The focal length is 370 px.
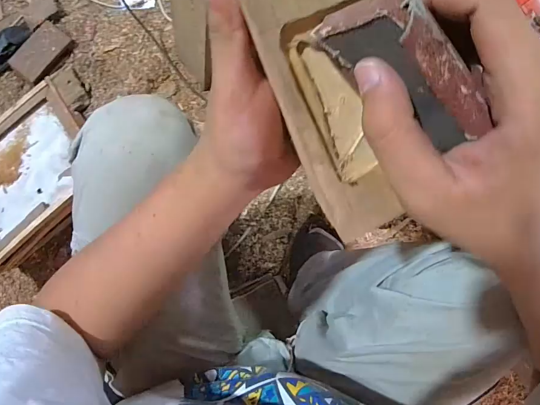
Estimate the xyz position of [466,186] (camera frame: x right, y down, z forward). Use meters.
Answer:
(0.077, -0.005, 0.131)

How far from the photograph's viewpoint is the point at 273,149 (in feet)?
0.693

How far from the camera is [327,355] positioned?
397 mm

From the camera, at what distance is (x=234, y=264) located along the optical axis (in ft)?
2.720

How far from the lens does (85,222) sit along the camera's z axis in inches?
12.54

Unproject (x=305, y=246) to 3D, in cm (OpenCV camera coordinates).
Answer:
(7.5, 9.5, 78.8)

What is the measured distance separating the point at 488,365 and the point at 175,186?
0.305m

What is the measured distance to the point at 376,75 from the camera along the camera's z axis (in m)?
0.133

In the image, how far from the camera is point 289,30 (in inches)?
5.96

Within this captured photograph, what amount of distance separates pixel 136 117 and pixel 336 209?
0.657 feet

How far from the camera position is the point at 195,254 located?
0.838 feet

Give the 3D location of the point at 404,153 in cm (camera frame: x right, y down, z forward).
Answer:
(5.1, -1.8, 13.4)

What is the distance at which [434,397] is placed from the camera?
30.1 cm

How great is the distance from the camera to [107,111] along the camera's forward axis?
0.311 m
